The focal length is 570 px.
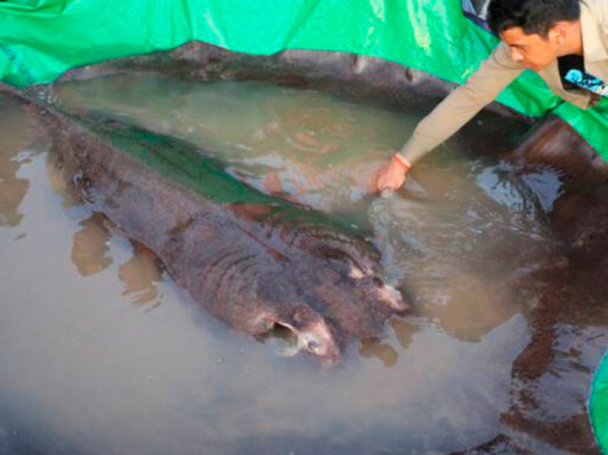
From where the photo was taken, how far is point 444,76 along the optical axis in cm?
482

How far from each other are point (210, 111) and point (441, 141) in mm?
2031

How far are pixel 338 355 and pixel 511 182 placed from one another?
196cm

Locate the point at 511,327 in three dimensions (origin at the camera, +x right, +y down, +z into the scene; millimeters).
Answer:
(1208, 583, 3296)

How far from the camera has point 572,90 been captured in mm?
3998

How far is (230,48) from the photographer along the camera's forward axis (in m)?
5.28

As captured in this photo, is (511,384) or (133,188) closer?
(511,384)

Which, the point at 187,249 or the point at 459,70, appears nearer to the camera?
the point at 187,249

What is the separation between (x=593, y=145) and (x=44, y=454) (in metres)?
3.99

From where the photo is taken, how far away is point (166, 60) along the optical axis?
531 centimetres

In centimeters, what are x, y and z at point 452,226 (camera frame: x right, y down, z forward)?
(104, 0, 397)

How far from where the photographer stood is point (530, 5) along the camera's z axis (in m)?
2.87

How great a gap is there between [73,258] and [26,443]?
1.30 metres

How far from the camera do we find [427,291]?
354 centimetres

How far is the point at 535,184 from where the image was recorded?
13.6 feet

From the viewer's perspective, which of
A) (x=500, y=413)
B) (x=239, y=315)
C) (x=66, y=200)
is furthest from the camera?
(x=66, y=200)

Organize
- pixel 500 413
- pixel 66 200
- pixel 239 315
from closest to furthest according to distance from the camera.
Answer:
pixel 500 413
pixel 239 315
pixel 66 200

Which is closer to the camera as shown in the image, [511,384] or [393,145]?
[511,384]

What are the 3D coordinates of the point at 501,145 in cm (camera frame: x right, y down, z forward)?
(154, -64, 442)

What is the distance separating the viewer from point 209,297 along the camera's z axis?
12.0 ft

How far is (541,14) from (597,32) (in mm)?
644

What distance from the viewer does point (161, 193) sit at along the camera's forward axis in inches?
156

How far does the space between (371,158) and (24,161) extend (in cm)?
273
